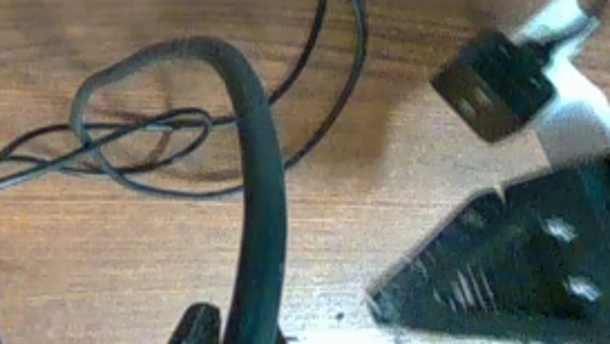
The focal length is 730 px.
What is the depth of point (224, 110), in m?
0.372
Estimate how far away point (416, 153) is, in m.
0.406
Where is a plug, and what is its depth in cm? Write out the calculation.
Location: (494, 86)
Opposite edges: (466, 45), (535, 114)
Apparent size = √((535 − 466)² + (114 − 45)²) = 98 px
Real size ≈ 4.1 cm
Depth = focal length × real size ÷ apparent size = 730 × 4.1 ÷ 98 = 30.5 cm
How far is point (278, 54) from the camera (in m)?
0.380
